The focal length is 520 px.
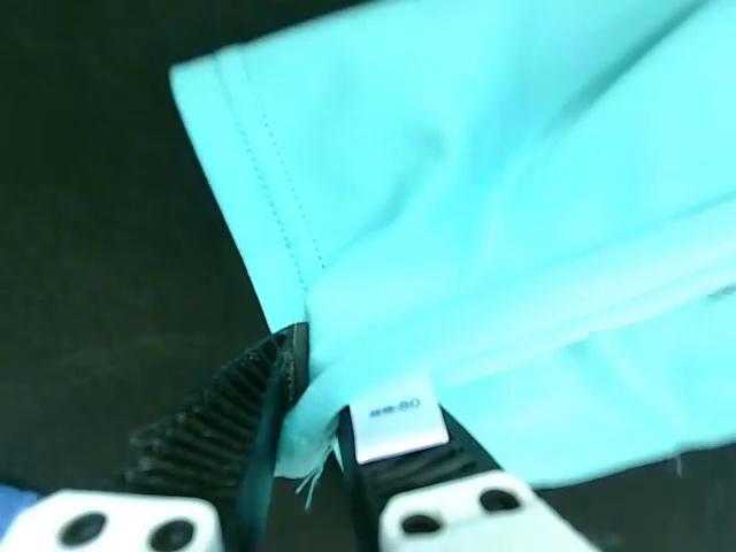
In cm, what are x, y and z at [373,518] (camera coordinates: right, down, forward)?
(0.3, 3.7, 7.8)

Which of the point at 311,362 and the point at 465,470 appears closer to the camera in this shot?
the point at 465,470

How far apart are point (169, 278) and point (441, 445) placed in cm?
10.6

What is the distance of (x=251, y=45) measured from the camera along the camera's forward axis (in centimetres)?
13.8

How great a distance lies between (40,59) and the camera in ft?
0.464

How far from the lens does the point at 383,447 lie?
8.9cm

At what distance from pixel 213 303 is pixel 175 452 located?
0.270 feet

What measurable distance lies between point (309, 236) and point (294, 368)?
0.043 metres

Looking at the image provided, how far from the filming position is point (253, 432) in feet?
0.306

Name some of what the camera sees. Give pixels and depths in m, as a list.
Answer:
- white label (396, 416): 0.097 m

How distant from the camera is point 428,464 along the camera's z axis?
0.086m

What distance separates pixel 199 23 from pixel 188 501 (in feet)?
0.380

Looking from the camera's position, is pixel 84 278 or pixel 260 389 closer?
pixel 260 389

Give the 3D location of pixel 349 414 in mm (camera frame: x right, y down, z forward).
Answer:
(-1, 28, 100)

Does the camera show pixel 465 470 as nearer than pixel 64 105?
Yes

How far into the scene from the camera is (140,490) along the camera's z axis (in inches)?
3.09

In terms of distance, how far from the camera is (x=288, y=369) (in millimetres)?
116

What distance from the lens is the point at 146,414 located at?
18.1 cm
